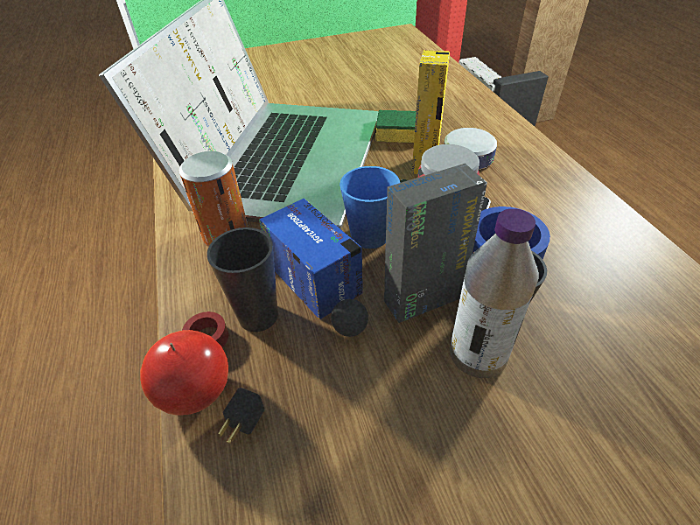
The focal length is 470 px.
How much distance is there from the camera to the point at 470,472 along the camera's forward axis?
1.412 feet

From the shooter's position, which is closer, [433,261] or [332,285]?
[433,261]

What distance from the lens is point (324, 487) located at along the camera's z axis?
425 millimetres

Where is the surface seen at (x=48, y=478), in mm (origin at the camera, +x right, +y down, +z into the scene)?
(-668, 478, 1037)

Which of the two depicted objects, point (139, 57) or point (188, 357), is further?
point (139, 57)

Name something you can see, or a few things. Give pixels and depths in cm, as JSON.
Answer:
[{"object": "sponge", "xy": [395, 126], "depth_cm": 81.3}, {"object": "can", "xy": [213, 193], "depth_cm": 58.2}, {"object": "bottle", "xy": [495, 297], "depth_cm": 40.8}, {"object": "cup", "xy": [247, 283], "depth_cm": 48.1}]

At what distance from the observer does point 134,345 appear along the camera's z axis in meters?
1.283

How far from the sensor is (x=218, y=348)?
0.469 m

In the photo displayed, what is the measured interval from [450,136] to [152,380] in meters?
0.583

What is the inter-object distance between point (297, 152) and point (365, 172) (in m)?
0.214

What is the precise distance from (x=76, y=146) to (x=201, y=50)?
1613mm

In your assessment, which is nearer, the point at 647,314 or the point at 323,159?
the point at 647,314

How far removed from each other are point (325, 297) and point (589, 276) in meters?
0.338

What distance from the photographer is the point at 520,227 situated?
37.7cm

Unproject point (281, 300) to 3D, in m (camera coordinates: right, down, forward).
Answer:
(-0.086, 0.048, 0.584)

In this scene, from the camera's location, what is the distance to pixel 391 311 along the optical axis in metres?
0.564

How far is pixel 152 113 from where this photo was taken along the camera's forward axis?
637 millimetres

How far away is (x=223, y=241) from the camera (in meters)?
0.508
